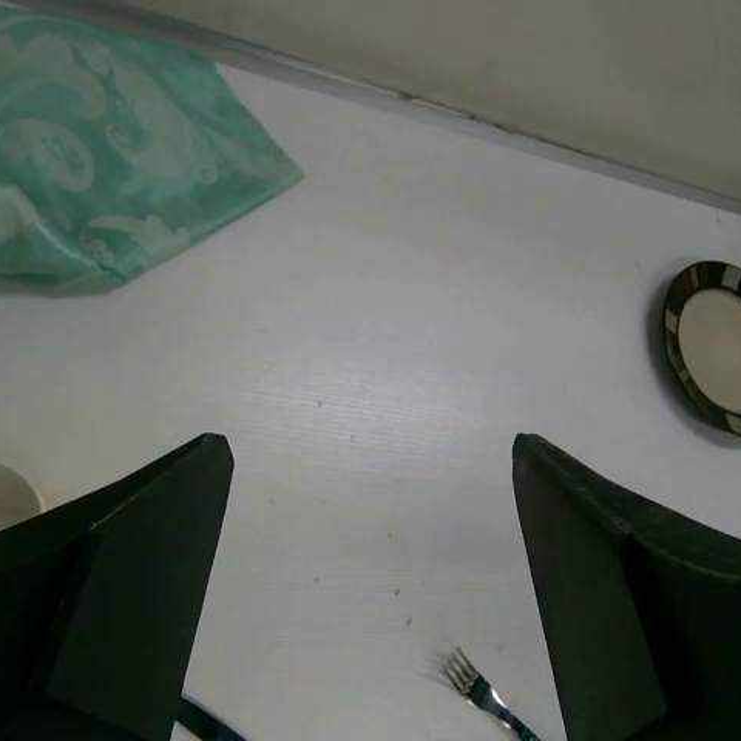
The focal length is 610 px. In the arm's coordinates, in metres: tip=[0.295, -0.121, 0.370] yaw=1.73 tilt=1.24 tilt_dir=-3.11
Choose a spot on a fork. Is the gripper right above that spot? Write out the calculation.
Fork: pixel (460, 672)
Spot straight below the gripper: (220, 538)
Gap right in the image: about 0.210 m
Gap up in the image: about -0.107 m
Image right, in the arm's axes = (cos(yaw), sin(yaw)) = (cos(1.73), sin(1.73)) = (-0.159, 0.987)
Image up, in the arm's axes = (-sin(yaw), cos(yaw)) = (-0.987, -0.159)
Move = gap right * image right + gap up * image up = 0.210 * (-0.159, 0.987) + (-0.107) * (-0.987, -0.159) = (0.072, 0.224) m
Target = tip + move = (0.295, -0.121) + (0.072, 0.224) = (0.367, 0.103) m
Distance to move = sqrt(0.072^2 + 0.224^2) = 0.235 m
Lined up (within 0.02 m)? 0.235 >= 0.02, so no
